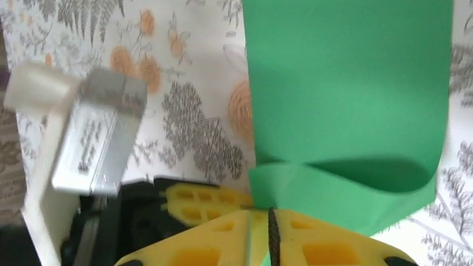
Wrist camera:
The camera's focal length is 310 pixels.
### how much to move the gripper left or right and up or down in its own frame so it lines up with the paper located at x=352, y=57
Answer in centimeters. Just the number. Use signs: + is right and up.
(4.1, 3.2)

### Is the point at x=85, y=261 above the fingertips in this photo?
no

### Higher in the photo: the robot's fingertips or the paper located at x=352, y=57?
the paper located at x=352, y=57

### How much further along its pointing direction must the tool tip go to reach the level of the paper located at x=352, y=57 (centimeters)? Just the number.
6.5

